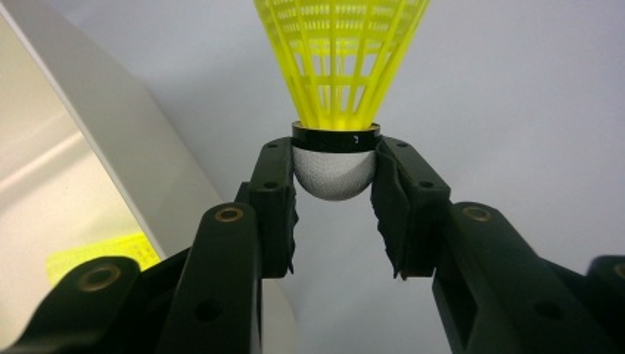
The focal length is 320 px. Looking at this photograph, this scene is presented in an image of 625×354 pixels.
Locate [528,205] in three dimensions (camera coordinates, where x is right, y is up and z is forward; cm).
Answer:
(16.8, -2.2, 24.7)

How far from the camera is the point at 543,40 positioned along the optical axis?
0.26 m

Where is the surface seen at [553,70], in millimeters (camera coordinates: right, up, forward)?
(195, 87, 257)

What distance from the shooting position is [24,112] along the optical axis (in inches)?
8.61

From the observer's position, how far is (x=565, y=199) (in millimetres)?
248

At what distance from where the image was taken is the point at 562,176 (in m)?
0.25

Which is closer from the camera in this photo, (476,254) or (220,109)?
(476,254)

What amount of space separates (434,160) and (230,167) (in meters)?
0.16

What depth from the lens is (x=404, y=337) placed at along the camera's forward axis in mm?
236

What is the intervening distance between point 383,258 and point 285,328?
0.285ft

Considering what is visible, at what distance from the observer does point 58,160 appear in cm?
23.4

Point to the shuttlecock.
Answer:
[335,111]

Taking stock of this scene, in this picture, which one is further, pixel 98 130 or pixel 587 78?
pixel 587 78

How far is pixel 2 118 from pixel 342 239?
0.25 meters

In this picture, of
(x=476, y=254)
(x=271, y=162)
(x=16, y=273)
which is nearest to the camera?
(x=476, y=254)

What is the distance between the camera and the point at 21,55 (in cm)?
18.4

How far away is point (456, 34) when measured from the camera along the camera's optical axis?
25.7cm

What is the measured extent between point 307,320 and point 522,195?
0.627 ft
